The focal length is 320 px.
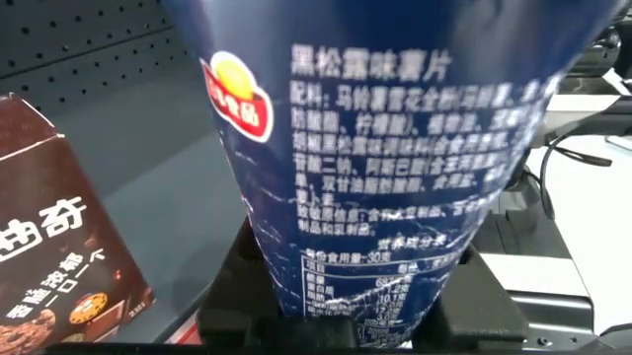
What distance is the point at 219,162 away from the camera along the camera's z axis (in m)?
0.357

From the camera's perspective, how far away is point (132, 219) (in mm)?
292

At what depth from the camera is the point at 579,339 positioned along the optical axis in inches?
15.02

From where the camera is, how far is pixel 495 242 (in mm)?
445

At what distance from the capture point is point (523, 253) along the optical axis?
1.418 feet

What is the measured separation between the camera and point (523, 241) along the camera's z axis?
1.463 ft

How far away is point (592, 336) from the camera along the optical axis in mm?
378

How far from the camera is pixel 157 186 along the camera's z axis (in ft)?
1.043

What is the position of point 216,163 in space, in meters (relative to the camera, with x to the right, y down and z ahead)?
(-0.108, -0.021, 0.354)

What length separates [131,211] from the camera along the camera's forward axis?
297 mm
